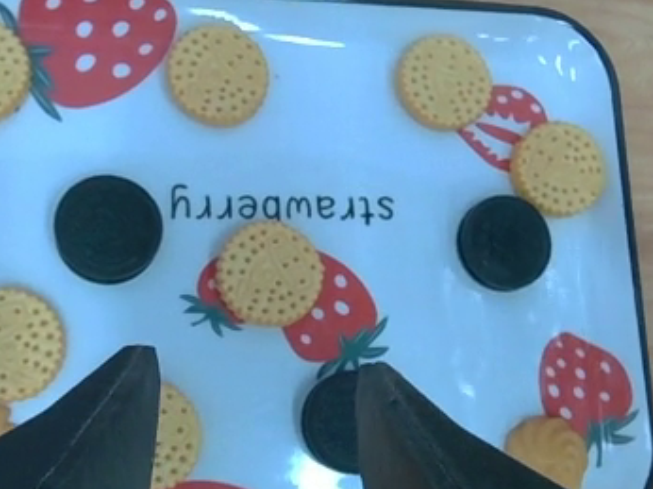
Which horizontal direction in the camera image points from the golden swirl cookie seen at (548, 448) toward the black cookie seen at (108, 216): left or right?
left
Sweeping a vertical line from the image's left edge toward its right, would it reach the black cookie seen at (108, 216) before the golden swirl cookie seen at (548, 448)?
yes
